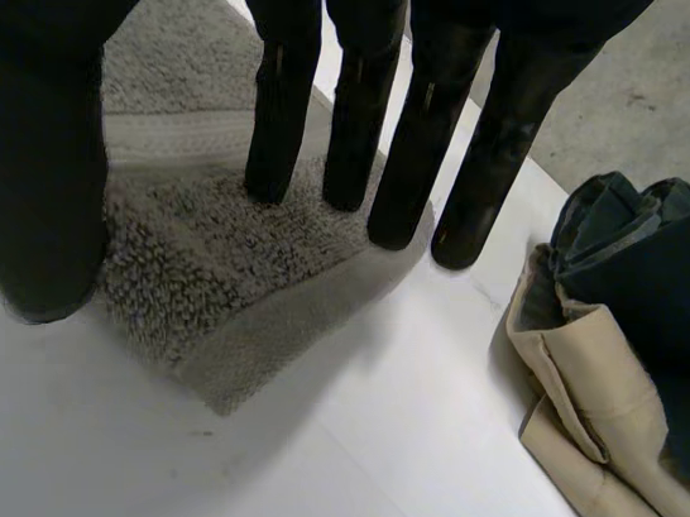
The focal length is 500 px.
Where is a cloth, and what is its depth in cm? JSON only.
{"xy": [595, 432], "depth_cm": 18.9}
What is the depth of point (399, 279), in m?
0.22
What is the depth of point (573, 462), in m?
0.20
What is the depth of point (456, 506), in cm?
16.2
